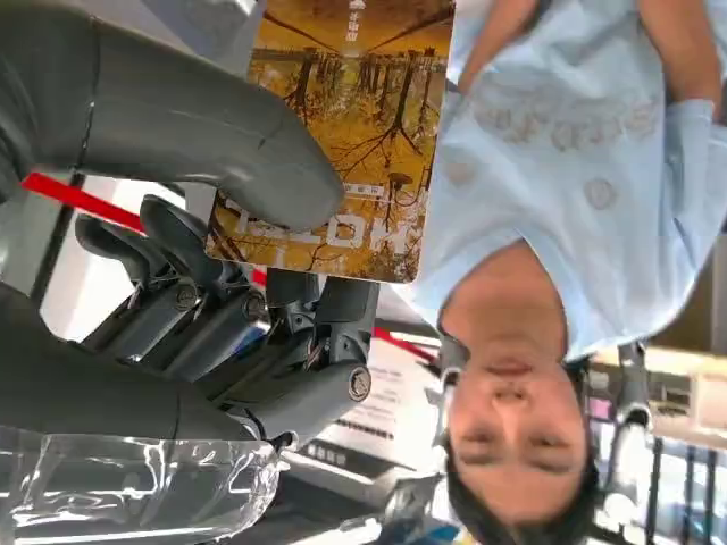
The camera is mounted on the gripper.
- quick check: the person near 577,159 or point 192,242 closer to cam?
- point 192,242
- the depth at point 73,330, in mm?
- approximately 2865mm
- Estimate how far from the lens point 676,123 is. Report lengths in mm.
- approximately 629mm
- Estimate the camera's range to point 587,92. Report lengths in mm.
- approximately 638mm
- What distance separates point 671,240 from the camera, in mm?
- approximately 612mm
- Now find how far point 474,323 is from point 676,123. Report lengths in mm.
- approximately 350mm
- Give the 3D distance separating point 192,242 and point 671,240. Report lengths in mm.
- approximately 623mm
